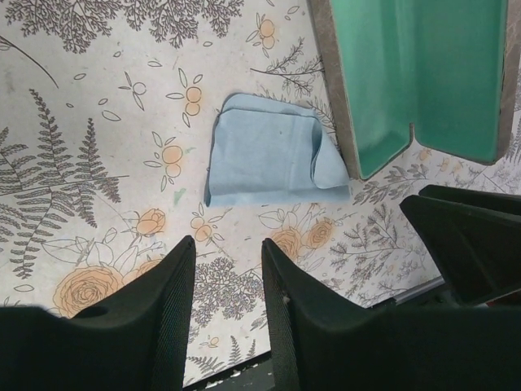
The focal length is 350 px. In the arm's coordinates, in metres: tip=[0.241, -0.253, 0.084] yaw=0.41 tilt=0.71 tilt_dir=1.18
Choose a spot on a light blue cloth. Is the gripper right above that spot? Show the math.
Light blue cloth: pixel (277, 162)
Spot straight below the gripper: (162, 186)
Gap right in the image ≈ 0.086 m
Gap up in the image ≈ 0.002 m
Image right, in the arm's axes = (cos(yaw), sin(yaw)) = (cos(0.41), sin(0.41)) = (0.917, 0.399)
Image up, in the arm's axes = (-sin(yaw), cos(yaw)) = (-0.399, 0.917)
Move = gap right × image right + gap up × image up = 0.086 × (0.917, 0.399) + 0.002 × (-0.399, 0.917) = (0.078, 0.036) m
Target = tip + move = (0.241, -0.253) + (0.078, 0.036) = (0.319, -0.217) m
Distance to move = √(0.078² + 0.036²) = 0.086 m
Lined up (within 0.02 m)? 0.086 ≥ 0.02, so no
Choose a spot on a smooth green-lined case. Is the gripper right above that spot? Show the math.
Smooth green-lined case: pixel (421, 56)
Spot straight below the gripper: (162, 186)
Gap right in the image ≈ 0.191 m
Gap up in the image ≈ 0.073 m
Image right, in the arm's axes = (cos(yaw), sin(yaw)) = (cos(0.41), sin(0.41)) = (0.917, 0.399)
Image up, in the arm's axes = (-sin(yaw), cos(yaw)) = (-0.399, 0.917)
Move = gap right × image right + gap up × image up = 0.191 × (0.917, 0.399) + 0.073 × (-0.399, 0.917) = (0.146, 0.143) m
Target = tip + move = (0.241, -0.253) + (0.146, 0.143) = (0.387, -0.110) m
Distance to move = √(0.146² + 0.143²) = 0.204 m
Lined up (within 0.02 m)? 0.204 ≥ 0.02, so no
